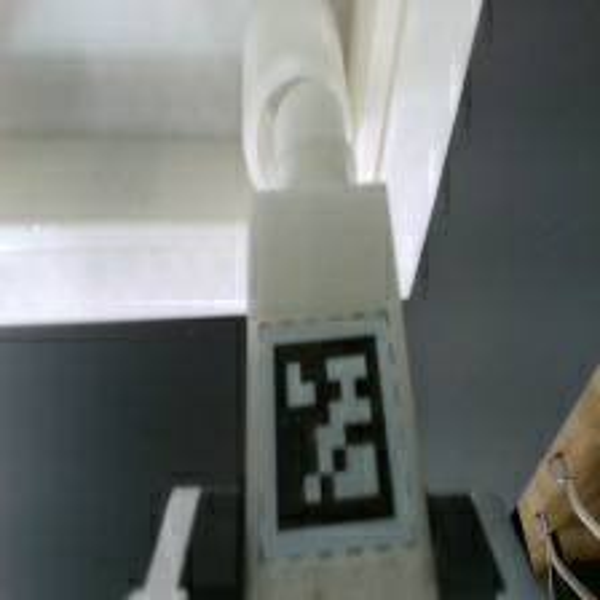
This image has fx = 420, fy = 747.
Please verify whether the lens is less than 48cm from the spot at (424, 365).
yes

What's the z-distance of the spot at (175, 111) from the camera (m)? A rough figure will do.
0.15m

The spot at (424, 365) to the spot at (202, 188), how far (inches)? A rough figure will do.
6in

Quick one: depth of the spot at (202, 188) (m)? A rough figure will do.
0.14m

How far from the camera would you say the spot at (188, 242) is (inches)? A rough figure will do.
6in

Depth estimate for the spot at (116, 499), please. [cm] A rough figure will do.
26cm

